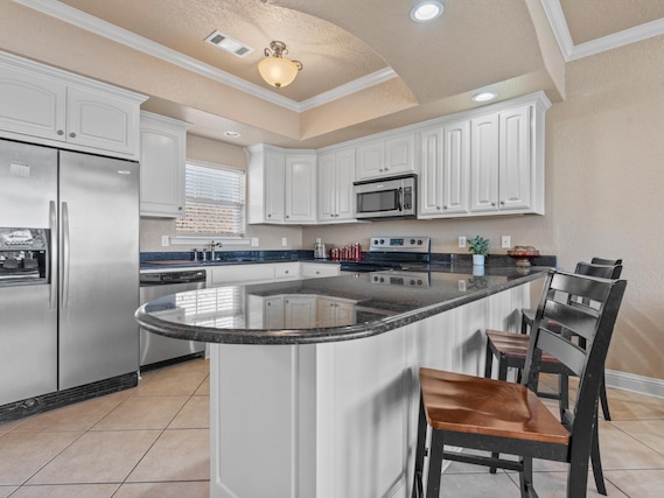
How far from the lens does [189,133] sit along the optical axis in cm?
401

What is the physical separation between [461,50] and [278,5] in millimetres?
1287

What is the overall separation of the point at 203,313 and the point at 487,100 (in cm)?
314

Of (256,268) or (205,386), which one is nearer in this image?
(205,386)

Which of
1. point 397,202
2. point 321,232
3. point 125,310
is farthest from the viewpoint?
point 321,232

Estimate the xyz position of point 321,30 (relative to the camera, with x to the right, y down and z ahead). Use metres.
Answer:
(-0.08, -1.72, 2.75)

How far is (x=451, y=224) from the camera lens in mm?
3822

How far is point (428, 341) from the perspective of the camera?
59.7 inches

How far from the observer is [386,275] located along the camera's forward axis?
202 cm

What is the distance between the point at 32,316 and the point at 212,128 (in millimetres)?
2425

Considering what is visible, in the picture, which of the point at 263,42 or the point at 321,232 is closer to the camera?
the point at 263,42

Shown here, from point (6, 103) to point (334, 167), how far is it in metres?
3.11

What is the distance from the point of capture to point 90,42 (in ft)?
8.53

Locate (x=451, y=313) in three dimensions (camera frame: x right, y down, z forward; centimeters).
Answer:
(57, 31, 170)

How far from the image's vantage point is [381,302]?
112 centimetres

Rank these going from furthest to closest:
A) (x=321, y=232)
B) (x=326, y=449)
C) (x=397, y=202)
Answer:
1. (x=321, y=232)
2. (x=397, y=202)
3. (x=326, y=449)

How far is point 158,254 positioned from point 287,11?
104 inches

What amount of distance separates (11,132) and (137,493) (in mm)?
2324

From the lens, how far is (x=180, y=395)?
2.64 meters

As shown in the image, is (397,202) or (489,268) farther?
(397,202)

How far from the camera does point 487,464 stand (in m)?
1.32

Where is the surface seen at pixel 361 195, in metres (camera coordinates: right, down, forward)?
(0.34, -0.64, 4.15)

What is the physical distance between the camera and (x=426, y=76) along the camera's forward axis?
2.76 meters
